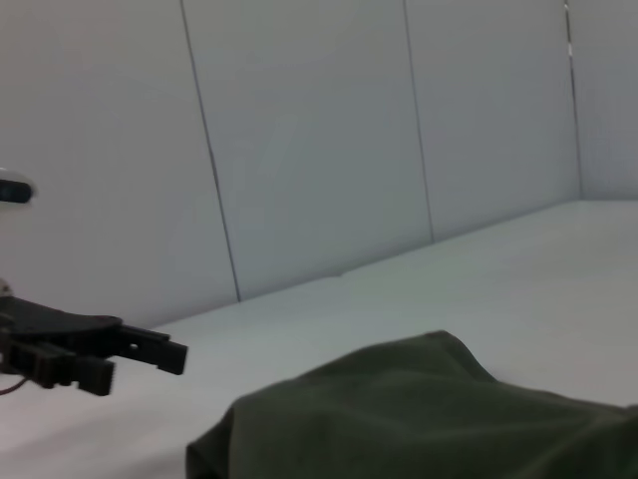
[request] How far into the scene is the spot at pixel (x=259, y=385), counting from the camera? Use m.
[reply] Its depth is about 0.570 metres.
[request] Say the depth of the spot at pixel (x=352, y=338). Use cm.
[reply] 65.4 centimetres.
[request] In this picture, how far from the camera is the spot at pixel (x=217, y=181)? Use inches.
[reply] 35.2 inches from the camera.
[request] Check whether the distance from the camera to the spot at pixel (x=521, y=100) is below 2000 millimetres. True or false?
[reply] true
